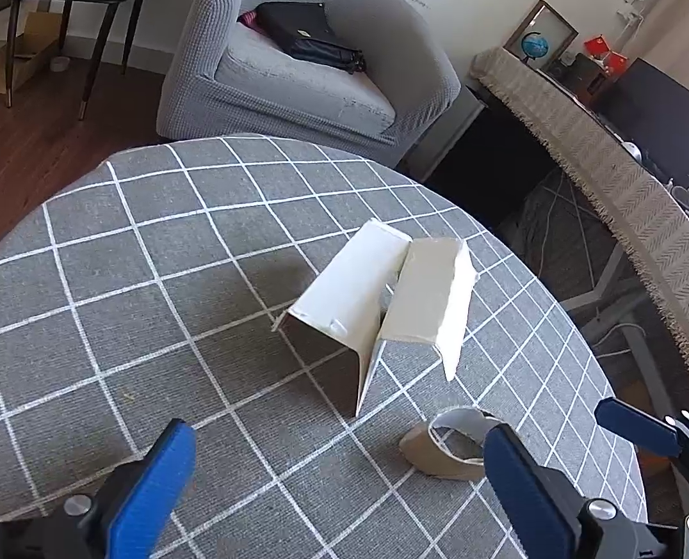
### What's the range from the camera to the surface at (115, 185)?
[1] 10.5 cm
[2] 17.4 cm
2

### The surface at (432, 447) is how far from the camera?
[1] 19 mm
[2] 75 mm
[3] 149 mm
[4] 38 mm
3

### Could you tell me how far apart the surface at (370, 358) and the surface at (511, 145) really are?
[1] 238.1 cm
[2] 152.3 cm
2

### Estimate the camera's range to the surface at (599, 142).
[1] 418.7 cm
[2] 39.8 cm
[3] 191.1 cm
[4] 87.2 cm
4

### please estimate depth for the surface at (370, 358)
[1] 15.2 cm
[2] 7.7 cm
1

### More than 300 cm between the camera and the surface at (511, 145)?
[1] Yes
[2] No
2

